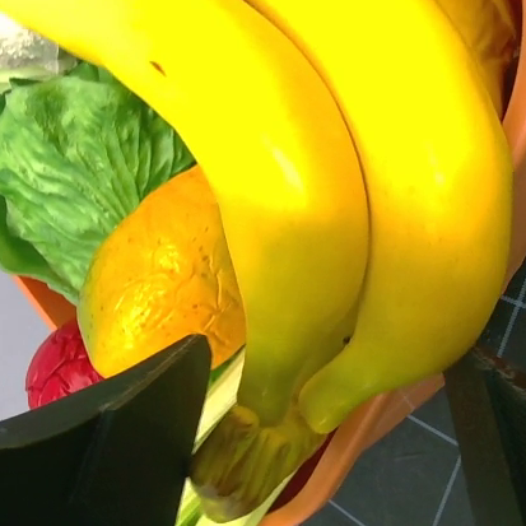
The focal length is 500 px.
Q: Which thirds line could the red fruit located at <60, 371> reach without crossing the centre of the frame: right or left?
A: left
Q: To get farther from the red fruit located at <60, 371>, which way should the gripper slide sideways in the camera's view, right or left?
A: right
